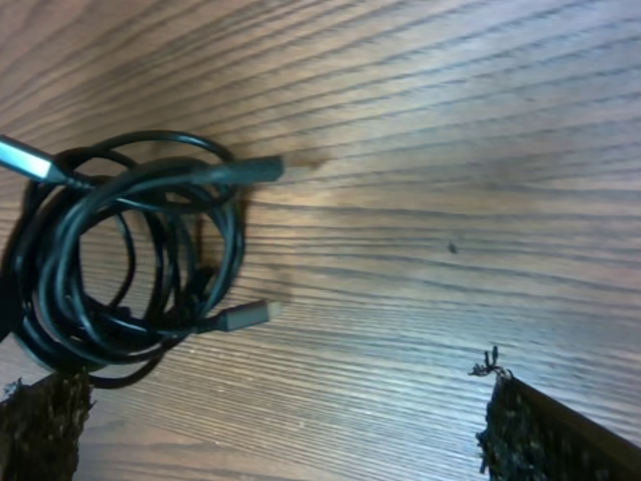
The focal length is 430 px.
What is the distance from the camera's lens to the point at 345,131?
0.636 feet

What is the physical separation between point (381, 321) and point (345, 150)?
8.3 cm

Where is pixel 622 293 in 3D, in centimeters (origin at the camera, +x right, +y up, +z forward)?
(11.4, -2.0, 17.1)

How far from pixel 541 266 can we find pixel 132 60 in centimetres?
22.2

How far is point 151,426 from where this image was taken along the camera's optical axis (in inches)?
11.70

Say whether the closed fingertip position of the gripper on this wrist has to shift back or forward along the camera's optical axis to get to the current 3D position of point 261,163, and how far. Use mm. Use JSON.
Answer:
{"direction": "forward", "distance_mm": 85}

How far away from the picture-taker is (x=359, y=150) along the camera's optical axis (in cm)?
19.3

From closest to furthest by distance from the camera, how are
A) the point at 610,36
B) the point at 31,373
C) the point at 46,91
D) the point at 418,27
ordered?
the point at 610,36 < the point at 418,27 < the point at 46,91 < the point at 31,373

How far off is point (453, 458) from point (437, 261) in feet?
0.332

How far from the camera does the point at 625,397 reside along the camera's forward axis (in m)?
0.180

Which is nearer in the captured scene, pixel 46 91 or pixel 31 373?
pixel 46 91

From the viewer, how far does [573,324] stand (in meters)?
0.180

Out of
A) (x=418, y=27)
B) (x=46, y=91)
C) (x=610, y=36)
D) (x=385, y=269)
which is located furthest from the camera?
(x=46, y=91)

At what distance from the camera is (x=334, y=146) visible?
0.197 m

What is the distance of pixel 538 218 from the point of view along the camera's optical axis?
6.88 inches

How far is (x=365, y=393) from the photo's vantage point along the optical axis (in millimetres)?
225

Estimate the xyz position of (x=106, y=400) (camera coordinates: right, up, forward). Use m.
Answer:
(-0.159, -0.118, 0.309)

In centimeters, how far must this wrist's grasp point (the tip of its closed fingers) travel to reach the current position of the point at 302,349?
13.9

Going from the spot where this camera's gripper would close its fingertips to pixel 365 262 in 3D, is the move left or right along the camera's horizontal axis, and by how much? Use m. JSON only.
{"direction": "right", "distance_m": 0.027}

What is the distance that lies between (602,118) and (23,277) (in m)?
0.217

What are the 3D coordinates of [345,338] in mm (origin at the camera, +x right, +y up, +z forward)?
(12, -50, 221)

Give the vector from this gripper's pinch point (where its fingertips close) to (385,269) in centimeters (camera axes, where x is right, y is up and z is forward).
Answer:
(3.6, 2.1, 10.9)

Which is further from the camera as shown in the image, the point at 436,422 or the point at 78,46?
the point at 78,46

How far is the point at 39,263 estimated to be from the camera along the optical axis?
155 mm

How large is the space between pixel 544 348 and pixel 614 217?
0.059 metres

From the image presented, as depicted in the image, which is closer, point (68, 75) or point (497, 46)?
point (497, 46)

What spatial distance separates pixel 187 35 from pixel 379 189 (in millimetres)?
122
